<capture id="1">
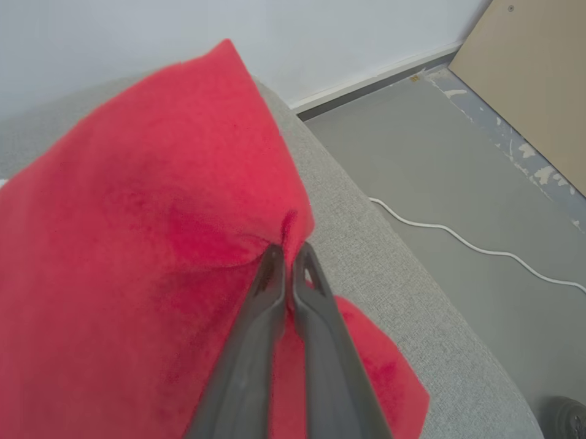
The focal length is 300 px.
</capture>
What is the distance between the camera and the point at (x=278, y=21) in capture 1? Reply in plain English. Measured from the camera, the point at (x=278, y=21) in capture 1 is 45.8 centimeters away.
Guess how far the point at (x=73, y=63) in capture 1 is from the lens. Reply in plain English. The point at (x=73, y=63) in capture 1 is at a depth of 35.2 centimeters.
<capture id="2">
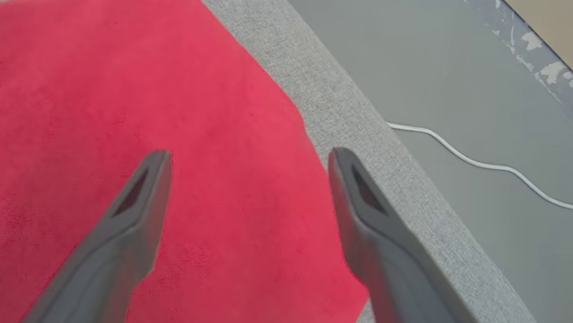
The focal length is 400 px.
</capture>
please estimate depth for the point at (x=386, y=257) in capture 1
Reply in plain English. The point at (x=386, y=257) in capture 1 has a depth from the camera of 24.0 centimeters.
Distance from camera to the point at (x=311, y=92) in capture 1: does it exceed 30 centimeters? Yes.
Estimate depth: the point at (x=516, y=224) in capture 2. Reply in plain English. Along the camera's viewing axis, the point at (x=516, y=224) in capture 2 is 74.7 centimeters out.
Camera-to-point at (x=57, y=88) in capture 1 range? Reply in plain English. The distance from the camera to the point at (x=57, y=88) in capture 1 is 36.1 centimeters.
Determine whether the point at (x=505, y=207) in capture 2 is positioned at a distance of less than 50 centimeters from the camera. No.
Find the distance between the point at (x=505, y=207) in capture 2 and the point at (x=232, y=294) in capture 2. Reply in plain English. The point at (x=505, y=207) in capture 2 and the point at (x=232, y=294) in capture 2 sit about 73.3 centimeters from each other.
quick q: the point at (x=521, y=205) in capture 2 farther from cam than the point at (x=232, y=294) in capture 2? Yes.
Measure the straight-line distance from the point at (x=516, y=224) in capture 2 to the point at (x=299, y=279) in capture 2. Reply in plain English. A straight line from the point at (x=516, y=224) in capture 2 to the point at (x=299, y=279) in capture 2 would be 72.3 centimeters long.
